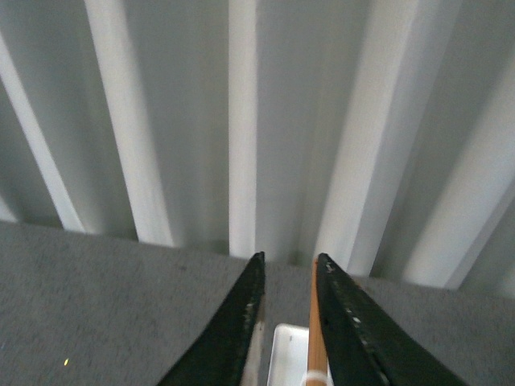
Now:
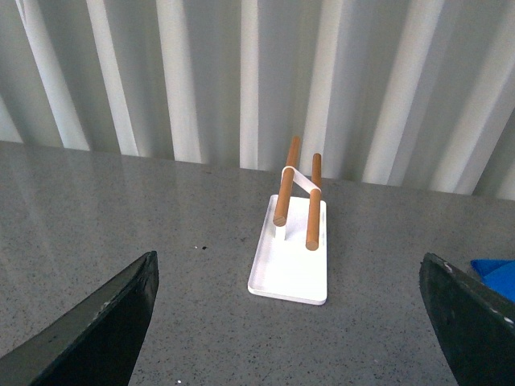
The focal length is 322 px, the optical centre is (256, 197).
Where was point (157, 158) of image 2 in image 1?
[110, 237]
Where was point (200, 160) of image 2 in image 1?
[172, 242]
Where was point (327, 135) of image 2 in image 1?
[362, 225]
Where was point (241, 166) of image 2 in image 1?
[232, 254]
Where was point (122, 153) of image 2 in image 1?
[64, 227]
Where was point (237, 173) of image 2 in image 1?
[225, 269]
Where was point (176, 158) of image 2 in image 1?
[140, 238]
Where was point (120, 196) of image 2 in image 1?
[36, 326]
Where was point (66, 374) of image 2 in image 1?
on the gripper
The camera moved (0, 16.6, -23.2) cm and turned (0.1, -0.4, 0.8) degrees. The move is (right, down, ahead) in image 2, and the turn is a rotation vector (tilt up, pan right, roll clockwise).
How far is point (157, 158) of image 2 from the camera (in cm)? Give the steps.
Same point in image 1: (110, 237)
Lens distortion: small
With the camera's turn undone = (110, 237) rotated by (-0.1, 0.4, -0.8) degrees = (113, 239)
Shift in y = 239 - 158 = 81 px
Pixels from centre = 239 - 197 = 42 px
Depth = (focal length * move down - pixels from centre * move ahead) / shift = (322 * 16.6 - 42 * (-23.2)) / 81 = (5345.2 - (-974.4)) / 81 = 6319.6 / 81 = 78.0 cm
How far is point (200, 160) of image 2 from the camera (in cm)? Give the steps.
Same point in image 1: (172, 242)
Lens distortion: small
With the camera's turn undone = (172, 242) rotated by (-0.1, 0.4, -0.8) degrees = (175, 244)
Shift in y = 244 - 160 = 84 px
Pixels from centre = 244 - 197 = 47 px
Depth = (focal length * move down - pixels from centre * move ahead) / shift = (322 * 16.6 - 47 * (-23.2)) / 84 = (5345.2 - (-1090.4)) / 84 = 6435.6 / 84 = 76.6 cm
